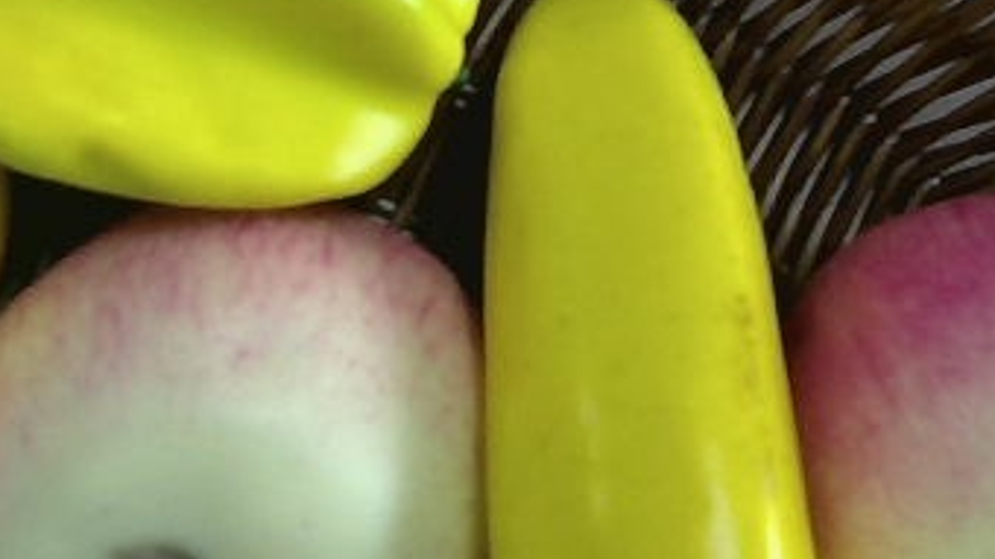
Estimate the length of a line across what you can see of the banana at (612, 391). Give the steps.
True size ≈ 3.7 cm
Edge pixels: (487, 405), (784, 372)
Apparent size = √((784 - 487)² + (405 - 372)²) = 299 px
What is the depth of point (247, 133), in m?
0.17
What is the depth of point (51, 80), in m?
0.16
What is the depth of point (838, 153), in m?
0.24
